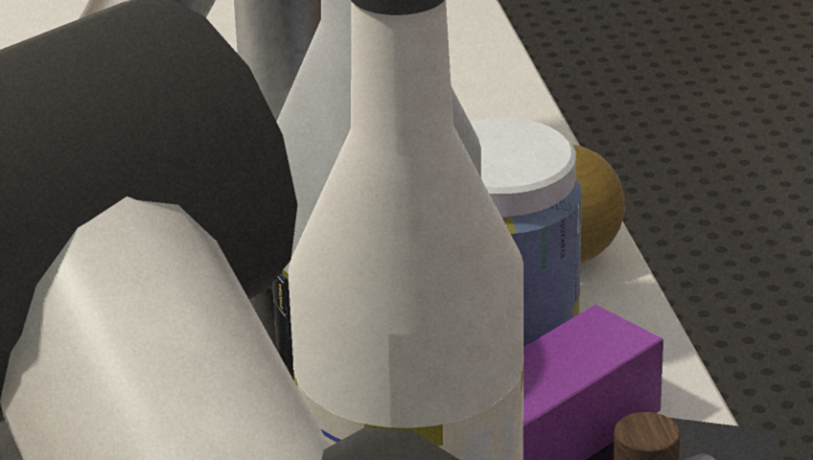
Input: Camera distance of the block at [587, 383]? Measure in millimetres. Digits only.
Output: 951
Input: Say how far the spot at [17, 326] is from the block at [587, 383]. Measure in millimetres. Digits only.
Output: 418
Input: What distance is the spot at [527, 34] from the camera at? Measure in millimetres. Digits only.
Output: 3299
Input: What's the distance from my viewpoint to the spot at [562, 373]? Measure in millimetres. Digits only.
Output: 957
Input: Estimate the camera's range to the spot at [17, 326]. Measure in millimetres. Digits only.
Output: 570
